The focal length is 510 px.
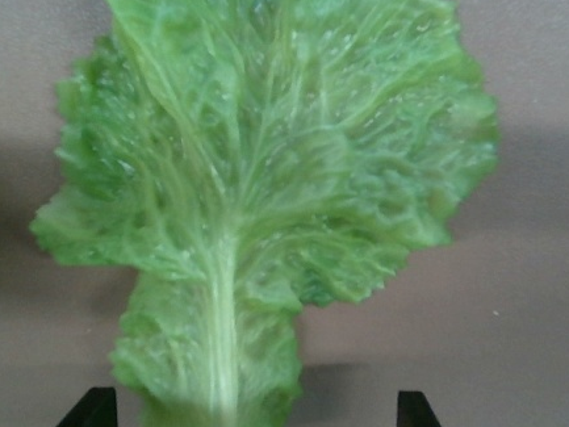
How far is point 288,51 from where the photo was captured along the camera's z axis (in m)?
0.127

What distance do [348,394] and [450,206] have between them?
0.075m

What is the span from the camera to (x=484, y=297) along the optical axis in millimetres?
162

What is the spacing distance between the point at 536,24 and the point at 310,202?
0.082 meters

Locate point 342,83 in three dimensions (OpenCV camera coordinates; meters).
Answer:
(0.015, -0.033, 0.130)

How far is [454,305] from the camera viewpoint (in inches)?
6.38

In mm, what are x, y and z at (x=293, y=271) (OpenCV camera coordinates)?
(3, 17, 148)

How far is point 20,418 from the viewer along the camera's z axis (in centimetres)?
16.9

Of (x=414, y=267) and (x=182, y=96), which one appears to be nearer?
(x=182, y=96)

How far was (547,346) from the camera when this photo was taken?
0.167 meters

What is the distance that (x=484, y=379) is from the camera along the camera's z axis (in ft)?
0.556

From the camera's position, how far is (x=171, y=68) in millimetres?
120

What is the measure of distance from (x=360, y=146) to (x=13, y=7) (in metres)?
0.100

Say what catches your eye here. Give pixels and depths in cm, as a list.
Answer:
- green lettuce leaf (267, 166): 12.9 cm

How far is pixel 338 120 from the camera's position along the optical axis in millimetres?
131

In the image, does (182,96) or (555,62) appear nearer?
(182,96)

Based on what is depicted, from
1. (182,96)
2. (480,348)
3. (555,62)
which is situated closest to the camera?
(182,96)

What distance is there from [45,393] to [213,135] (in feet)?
0.353
